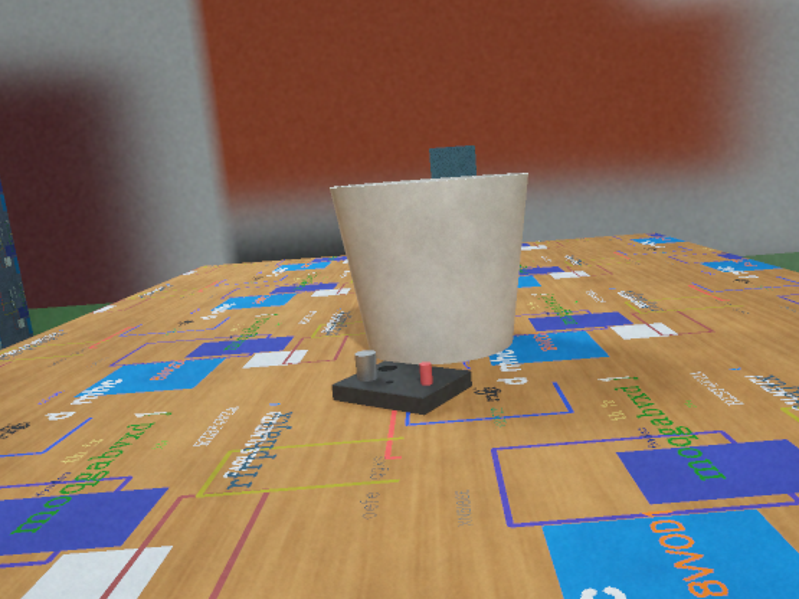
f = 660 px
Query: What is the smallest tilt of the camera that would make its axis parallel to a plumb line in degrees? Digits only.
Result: 79
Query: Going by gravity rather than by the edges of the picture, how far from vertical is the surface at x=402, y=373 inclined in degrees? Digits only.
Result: 88
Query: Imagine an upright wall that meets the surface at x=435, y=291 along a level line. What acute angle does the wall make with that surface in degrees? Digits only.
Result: 8
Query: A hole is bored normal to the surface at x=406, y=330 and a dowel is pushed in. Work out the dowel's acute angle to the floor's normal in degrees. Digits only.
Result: 82
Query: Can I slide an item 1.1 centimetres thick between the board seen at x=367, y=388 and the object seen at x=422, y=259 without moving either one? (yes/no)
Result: Yes.
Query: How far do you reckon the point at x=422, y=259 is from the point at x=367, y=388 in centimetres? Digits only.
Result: 9.1
